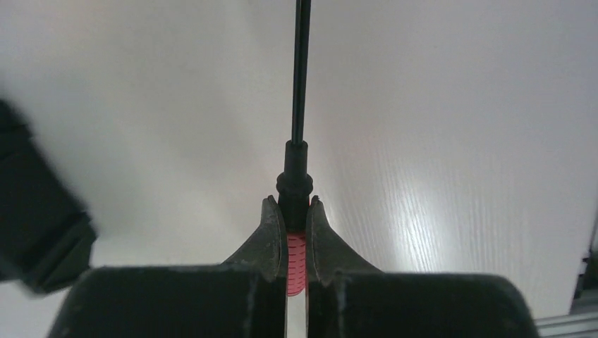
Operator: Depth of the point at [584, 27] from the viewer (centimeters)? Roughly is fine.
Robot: Its depth is about 20 centimetres.
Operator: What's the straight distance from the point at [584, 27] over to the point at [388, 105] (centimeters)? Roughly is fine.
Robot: Looks like 13 centimetres.
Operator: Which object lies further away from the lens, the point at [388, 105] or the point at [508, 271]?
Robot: The point at [508, 271] is farther.
